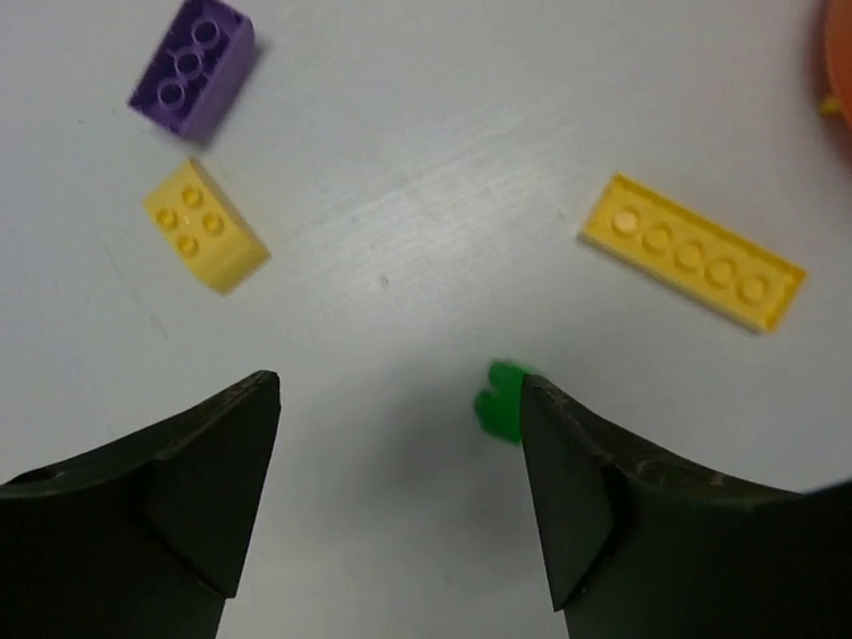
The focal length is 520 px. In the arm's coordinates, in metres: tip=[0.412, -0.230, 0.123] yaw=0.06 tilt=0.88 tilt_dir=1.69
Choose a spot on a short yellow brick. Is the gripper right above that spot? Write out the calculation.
Short yellow brick: pixel (204, 242)
Where the gripper would land: (423, 357)
Gap right in the picture ≈ -0.102 m
Gap up in the picture ≈ 0.054 m
Picture right, in the arm's axes = (cos(yaw), sin(yaw)) = (cos(0.06), sin(0.06)) = (0.998, 0.060)
Picture up, in the arm's axes = (-sin(yaw), cos(yaw)) = (-0.060, 0.998)
Move = gap right × picture right + gap up × picture up = -0.102 × (0.998, 0.060) + 0.054 × (-0.060, 0.998) = (-0.105, 0.048) m
Goal = tip + move = (0.412, -0.230) + (-0.105, 0.048) = (0.307, -0.182) m
Distance to move = √((-0.105)² + 0.048²) = 0.115 m
Lined up (within 0.02 m)? 0.115 ≥ 0.02, so no
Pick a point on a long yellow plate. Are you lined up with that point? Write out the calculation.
Long yellow plate: pixel (692, 269)
Where the gripper would land: (423, 357)
Gap right in the picture ≈ 0.122 m
Gap up in the picture ≈ 0.041 m
Picture right, in the arm's axes = (cos(yaw), sin(yaw)) = (cos(0.06), sin(0.06)) = (0.998, 0.060)
Picture up, in the arm's axes = (-sin(yaw), cos(yaw)) = (-0.060, 0.998)
Move = gap right × picture right + gap up × picture up = 0.122 × (0.998, 0.060) + 0.041 × (-0.060, 0.998) = (0.119, 0.048) m
Goal = tip + move = (0.412, -0.230) + (0.119, 0.048) = (0.531, -0.182) m
Distance to move = √(0.119² + 0.048²) = 0.128 m
Lined up (within 0.02 m)? 0.128 ≥ 0.02, so no
